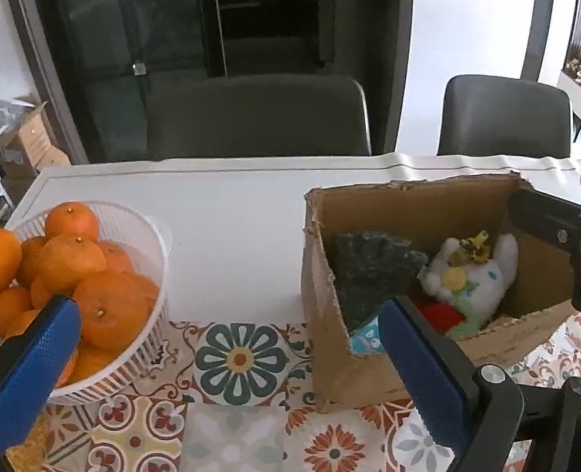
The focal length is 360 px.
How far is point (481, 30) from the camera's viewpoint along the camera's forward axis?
1.137 metres

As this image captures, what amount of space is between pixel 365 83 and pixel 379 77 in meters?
0.097

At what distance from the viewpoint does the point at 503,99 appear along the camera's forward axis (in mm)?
597

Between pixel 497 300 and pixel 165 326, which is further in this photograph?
pixel 165 326

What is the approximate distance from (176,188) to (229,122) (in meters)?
0.138

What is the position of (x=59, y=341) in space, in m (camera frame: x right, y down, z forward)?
(-0.066, 0.034, 0.088)

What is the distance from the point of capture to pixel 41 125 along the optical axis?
4.200 ft

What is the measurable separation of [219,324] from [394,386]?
197 mm

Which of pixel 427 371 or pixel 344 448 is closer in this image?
pixel 427 371

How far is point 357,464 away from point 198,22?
142.9 centimetres

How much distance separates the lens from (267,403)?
12.71 inches

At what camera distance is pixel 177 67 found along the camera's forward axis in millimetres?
1327

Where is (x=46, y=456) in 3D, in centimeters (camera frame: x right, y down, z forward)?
(-23.0, 23.6, 25.3)

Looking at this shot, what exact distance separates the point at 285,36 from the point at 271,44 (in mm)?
131

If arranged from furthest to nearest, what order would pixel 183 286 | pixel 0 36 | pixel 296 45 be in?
pixel 296 45
pixel 0 36
pixel 183 286

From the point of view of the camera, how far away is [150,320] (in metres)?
0.295

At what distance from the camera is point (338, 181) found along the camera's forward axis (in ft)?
1.774

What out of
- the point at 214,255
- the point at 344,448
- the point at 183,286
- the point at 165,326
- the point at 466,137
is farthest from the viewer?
the point at 466,137

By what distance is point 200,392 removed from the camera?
0.326 m

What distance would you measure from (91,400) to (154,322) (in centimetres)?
11.6

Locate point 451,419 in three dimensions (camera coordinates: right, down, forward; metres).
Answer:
(0.040, 0.044, 0.073)

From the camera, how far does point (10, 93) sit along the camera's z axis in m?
1.179

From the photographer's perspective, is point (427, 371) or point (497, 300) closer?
point (427, 371)
